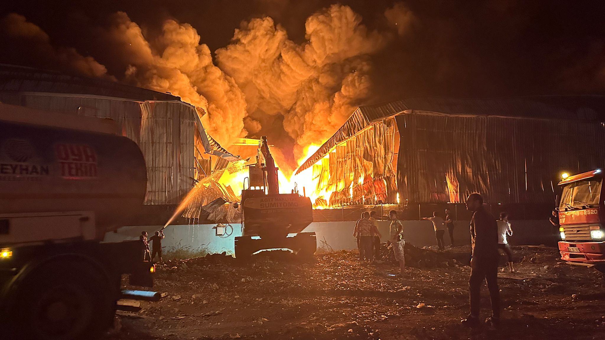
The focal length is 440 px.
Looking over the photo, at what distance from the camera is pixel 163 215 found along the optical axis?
18.7 meters

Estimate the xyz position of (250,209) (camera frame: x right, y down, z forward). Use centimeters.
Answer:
(-162, 123, 1347)

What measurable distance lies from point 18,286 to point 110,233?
1.64 metres

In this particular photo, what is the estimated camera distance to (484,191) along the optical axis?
2083 centimetres

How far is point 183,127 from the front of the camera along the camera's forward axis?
20312 millimetres

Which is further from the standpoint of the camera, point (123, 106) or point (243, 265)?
point (123, 106)

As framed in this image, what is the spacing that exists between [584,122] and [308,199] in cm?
1672

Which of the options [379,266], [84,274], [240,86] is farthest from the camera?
[240,86]

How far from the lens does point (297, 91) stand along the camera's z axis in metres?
31.8

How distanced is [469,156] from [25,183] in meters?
19.6

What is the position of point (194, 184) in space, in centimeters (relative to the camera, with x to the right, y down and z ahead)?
(-502, 65, 2036)

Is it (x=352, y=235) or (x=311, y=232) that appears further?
(x=352, y=235)

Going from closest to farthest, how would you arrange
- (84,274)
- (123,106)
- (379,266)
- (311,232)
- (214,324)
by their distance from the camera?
(84,274) → (214,324) → (379,266) → (311,232) → (123,106)

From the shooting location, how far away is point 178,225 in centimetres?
1816

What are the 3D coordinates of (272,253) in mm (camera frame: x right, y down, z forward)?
(-995, 2762, 14359)

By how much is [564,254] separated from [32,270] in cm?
1125

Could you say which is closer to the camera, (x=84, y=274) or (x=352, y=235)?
(x=84, y=274)

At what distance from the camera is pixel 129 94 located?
2003 cm

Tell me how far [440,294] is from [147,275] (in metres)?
5.59

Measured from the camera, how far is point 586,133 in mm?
22391

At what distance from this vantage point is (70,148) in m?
5.52

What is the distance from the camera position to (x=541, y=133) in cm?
2189

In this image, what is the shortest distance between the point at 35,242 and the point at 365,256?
416 inches
